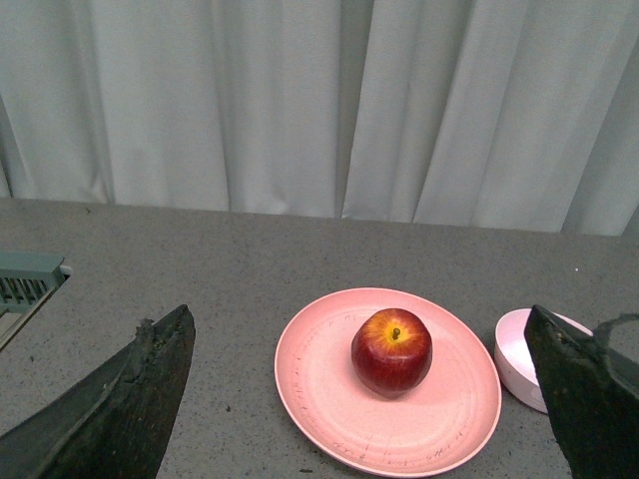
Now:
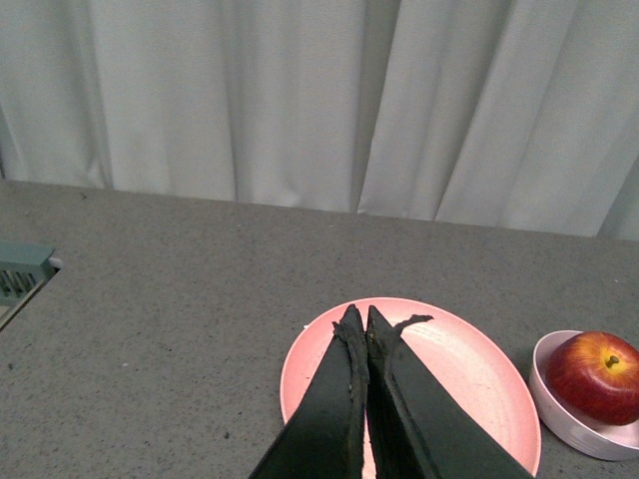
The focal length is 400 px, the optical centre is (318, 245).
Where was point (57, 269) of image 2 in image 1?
[67, 276]
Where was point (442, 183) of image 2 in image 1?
[418, 187]
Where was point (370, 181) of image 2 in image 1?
[352, 187]
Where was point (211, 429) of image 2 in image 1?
[214, 404]
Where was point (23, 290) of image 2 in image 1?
[35, 298]
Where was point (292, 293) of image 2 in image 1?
[283, 289]
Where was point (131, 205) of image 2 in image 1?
[132, 216]
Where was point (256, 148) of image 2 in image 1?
[246, 161]
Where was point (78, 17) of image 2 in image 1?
[84, 49]
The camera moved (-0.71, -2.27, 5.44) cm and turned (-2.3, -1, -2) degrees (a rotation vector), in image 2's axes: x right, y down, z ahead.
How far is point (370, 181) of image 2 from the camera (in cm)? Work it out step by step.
Same point in image 1: (352, 187)
Lens distortion: small
With the camera's turn undone = (352, 187) rotated by (2.3, 1, 2) degrees = (362, 172)
Shift in y = 172 - 181 = -9 px, too small to triangulate
Depth by eye ≈ 60.9 cm
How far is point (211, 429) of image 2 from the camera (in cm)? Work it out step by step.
Same point in image 1: (214, 404)
Lens distortion: small
With the camera's turn undone = (214, 404) rotated by (2.3, 1, 2) degrees = (218, 382)
Shift in y = 382 - 429 = -47 px
Pixels from centre = 382 - 245 = 137 px
Depth = (focal length × move down - pixels from centre × move ahead) / shift = (400 × (-2.27) - 137 × 5.44) / (-47) = (-908 - 745.28) / (-47) = -1653.28 / (-47) = 35.2 cm
